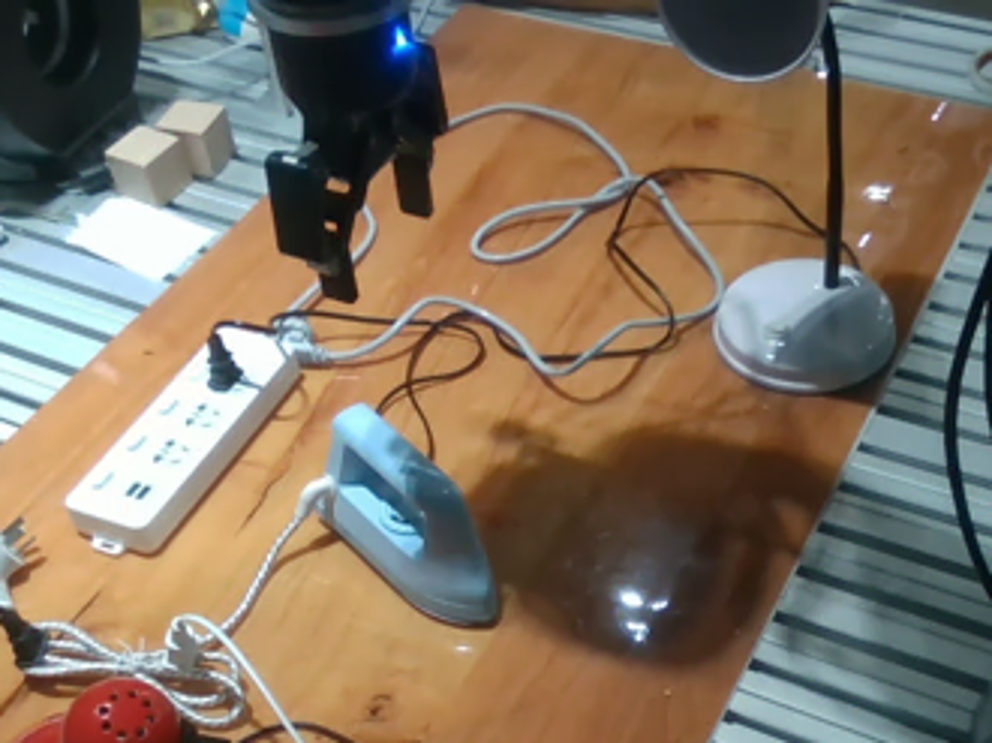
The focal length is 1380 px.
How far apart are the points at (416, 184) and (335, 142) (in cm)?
11.0
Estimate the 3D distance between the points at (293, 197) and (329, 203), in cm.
2.9
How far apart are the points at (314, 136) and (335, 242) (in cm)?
5.7
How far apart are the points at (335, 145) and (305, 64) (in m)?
0.046
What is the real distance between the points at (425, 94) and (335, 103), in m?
0.104
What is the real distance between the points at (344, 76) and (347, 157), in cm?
5.2
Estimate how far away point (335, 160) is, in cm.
74.7
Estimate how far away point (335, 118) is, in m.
0.735
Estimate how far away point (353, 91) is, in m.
0.719
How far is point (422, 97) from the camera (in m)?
0.817
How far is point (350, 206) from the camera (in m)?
0.763
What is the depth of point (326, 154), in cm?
74.2
